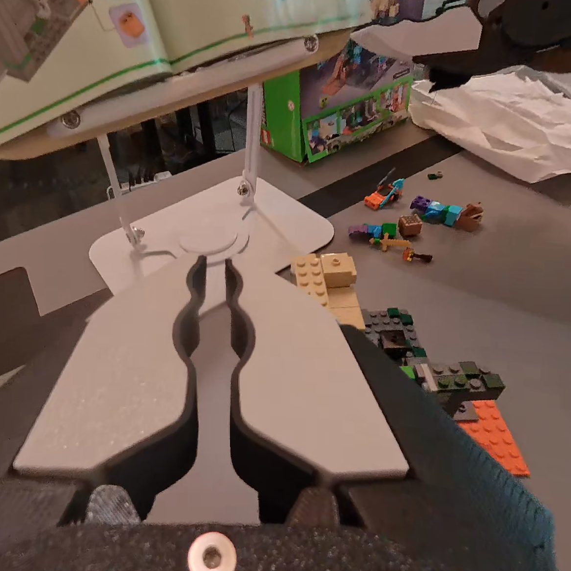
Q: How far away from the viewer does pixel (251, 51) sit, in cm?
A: Pixel (251, 51) appears at a camera distance of 29.0 centimetres.
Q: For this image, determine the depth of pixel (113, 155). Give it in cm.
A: From where the picture was taken, pixel (113, 155) is about 191.7 centimetres away.
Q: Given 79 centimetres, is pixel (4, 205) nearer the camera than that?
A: Nope
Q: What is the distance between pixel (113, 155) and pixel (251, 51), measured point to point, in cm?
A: distance from pixel (113, 155) to pixel (251, 51) is roughly 191.7 centimetres
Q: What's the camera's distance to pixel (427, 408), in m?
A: Measured from the camera, pixel (427, 408) is 0.080 metres away.
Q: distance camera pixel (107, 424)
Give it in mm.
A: The range from the camera to pixel (107, 424) is 65 millimetres.
